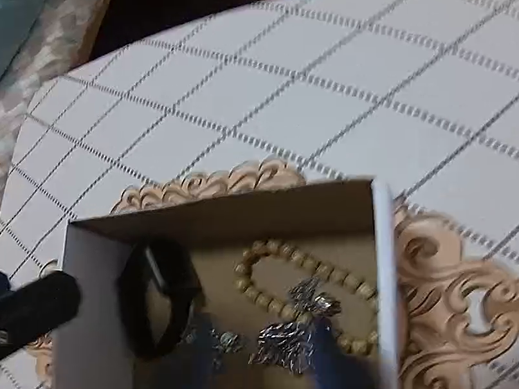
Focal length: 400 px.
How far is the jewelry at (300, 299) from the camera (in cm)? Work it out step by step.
Physical size ~ 3.9 cm
Endpoints: (290, 323), (319, 260)
Size in the image = sqrt((319 - 290)**2 + (323 - 260)**2) = 69 px
Distance from the camera = focal length * physical size / size in the image = 400 * 3.9 / 69 = 22.6 cm
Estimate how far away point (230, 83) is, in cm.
28.4
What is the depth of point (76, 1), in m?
0.466
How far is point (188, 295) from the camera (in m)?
0.237
